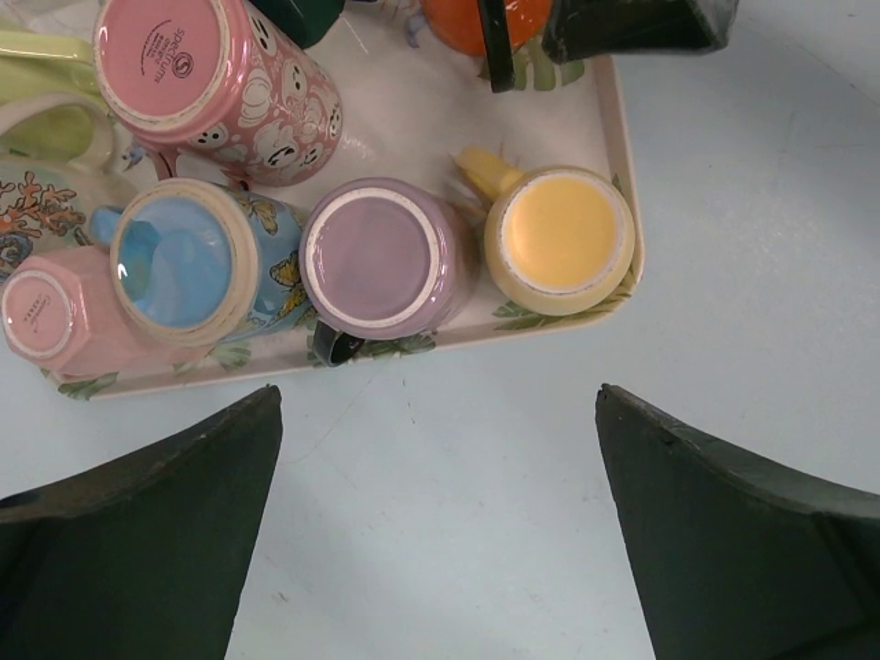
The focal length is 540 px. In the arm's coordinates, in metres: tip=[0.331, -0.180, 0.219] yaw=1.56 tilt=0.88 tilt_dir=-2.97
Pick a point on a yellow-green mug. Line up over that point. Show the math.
Yellow-green mug: pixel (560, 230)
Where the gripper would land: (510, 352)
Error right in the picture: about 0.033 m
Error up in the picture: about 0.061 m
Picture right, in the arm's axes = (cos(yaw), sin(yaw)) = (cos(1.56), sin(1.56)) = (0.011, 1.000)
Picture up, in the arm's axes = (-sin(yaw), cos(yaw)) = (-1.000, 0.011)
Move = error right * picture right + error up * picture up = 0.033 * (0.011, 1.000) + 0.061 * (-1.000, 0.011) = (-0.061, 0.034) m
Target = tip + move = (0.331, -0.180) + (-0.061, 0.034) = (0.270, -0.146) m
Distance to move = sqrt((-0.061)^2 + 0.034^2) = 0.070 m
Lined up already (within 0.02 m)? 0.070 >= 0.02, so no
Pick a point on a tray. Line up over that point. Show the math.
Tray: pixel (417, 96)
Where the gripper would land: (510, 352)
Error right in the picture: about -0.058 m
Error up in the picture: about 0.166 m
Picture right, in the arm's axes = (cos(yaw), sin(yaw)) = (cos(1.56), sin(1.56)) = (0.011, 1.000)
Picture up, in the arm's axes = (-sin(yaw), cos(yaw)) = (-1.000, 0.011)
Move = error right * picture right + error up * picture up = -0.058 * (0.011, 1.000) + 0.166 * (-1.000, 0.011) = (-0.167, -0.056) m
Target = tip + move = (0.331, -0.180) + (-0.167, -0.056) = (0.164, -0.236) m
Distance to move = sqrt((-0.167)^2 + (-0.056)^2) = 0.176 m
Lined up already (within 0.02 m)? 0.176 >= 0.02, so no
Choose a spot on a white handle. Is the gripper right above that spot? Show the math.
White handle: pixel (102, 154)
Where the gripper would land: (510, 352)
Error right in the picture: about -0.287 m
Error up in the picture: about 0.141 m
Picture right, in the arm's axes = (cos(yaw), sin(yaw)) = (cos(1.56), sin(1.56)) = (0.011, 1.000)
Picture up, in the arm's axes = (-sin(yaw), cos(yaw)) = (-1.000, 0.011)
Move = error right * picture right + error up * picture up = -0.287 * (0.011, 1.000) + 0.141 * (-1.000, 0.011) = (-0.144, -0.285) m
Target = tip + move = (0.331, -0.180) + (-0.144, -0.285) = (0.187, -0.465) m
Distance to move = sqrt((-0.144)^2 + (-0.285)^2) = 0.319 m
Lined up (within 0.02 m)? 0.319 >= 0.02, so no
